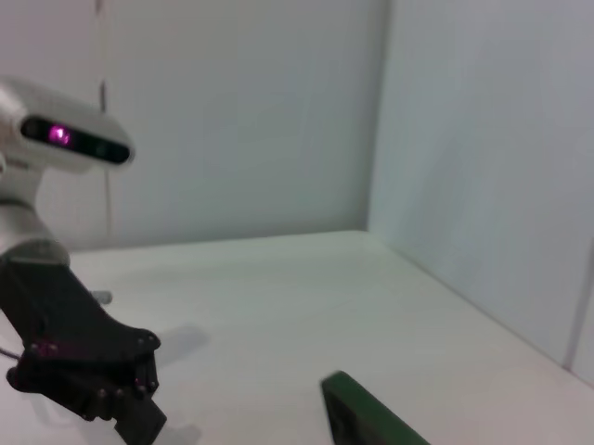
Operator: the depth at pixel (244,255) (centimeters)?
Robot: 70.6 cm
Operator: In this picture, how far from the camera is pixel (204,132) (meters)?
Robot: 0.688 m
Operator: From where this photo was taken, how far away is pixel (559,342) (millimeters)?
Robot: 538 mm
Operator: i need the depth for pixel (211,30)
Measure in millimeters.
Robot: 642 mm
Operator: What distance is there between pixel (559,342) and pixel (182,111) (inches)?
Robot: 18.7 in
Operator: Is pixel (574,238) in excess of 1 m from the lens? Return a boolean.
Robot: false
